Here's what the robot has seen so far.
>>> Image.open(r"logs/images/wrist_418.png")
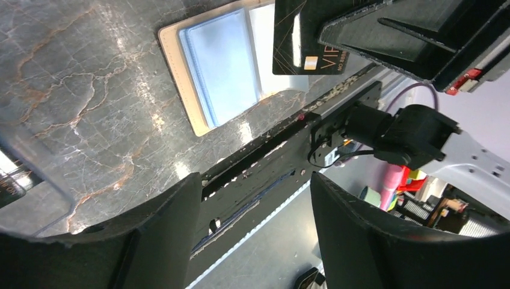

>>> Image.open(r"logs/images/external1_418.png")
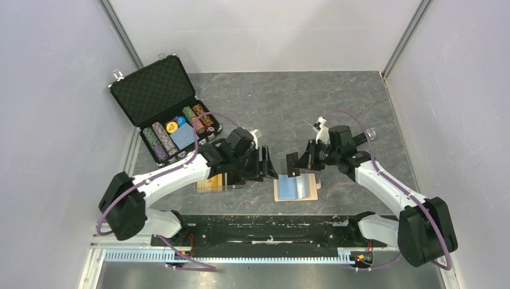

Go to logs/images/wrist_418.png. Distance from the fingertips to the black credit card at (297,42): 9 centimeters.
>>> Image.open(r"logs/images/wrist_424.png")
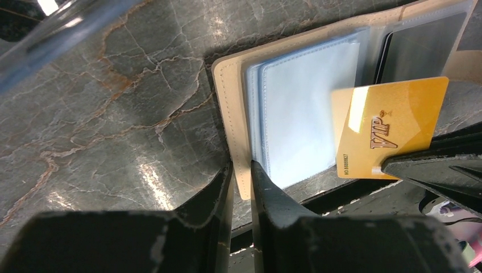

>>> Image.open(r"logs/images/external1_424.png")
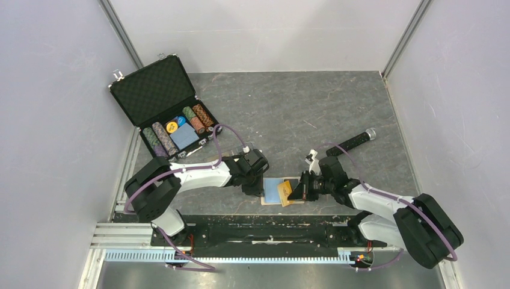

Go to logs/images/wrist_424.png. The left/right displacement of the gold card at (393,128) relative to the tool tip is 9 centimeters right.
